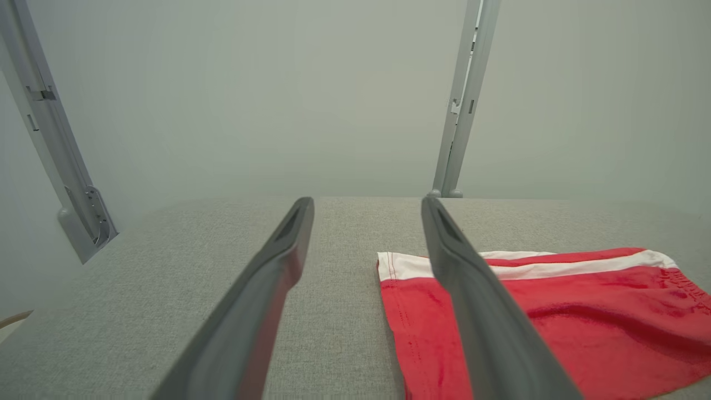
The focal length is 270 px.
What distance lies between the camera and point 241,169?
0.738 meters

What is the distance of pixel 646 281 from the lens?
0.246m

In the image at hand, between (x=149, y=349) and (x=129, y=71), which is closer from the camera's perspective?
(x=149, y=349)

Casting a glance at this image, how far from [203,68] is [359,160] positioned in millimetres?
436

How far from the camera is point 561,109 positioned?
2.301 ft

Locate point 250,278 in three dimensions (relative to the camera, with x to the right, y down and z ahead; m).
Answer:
(-0.027, 0.023, 0.069)

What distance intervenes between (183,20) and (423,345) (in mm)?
749

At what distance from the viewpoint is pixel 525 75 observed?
66.3 centimetres

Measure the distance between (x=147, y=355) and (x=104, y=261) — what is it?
186 millimetres

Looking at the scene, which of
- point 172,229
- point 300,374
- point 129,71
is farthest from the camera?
point 129,71

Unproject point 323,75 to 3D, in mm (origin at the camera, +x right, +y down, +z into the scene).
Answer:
(-81, -271, 643)

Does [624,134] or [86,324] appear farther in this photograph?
[624,134]

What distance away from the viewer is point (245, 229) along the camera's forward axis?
377 millimetres

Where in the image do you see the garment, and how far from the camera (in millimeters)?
(583,322), 222 millimeters

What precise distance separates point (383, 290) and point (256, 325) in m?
0.228

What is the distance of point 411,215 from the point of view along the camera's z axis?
0.427 meters

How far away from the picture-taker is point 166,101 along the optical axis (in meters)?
0.647

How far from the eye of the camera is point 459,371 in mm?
202
